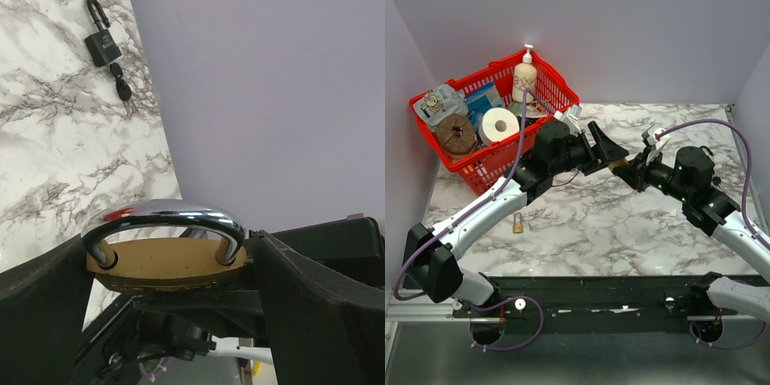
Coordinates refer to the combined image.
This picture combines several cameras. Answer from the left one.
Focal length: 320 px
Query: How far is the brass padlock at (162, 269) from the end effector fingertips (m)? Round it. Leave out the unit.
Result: 0.02
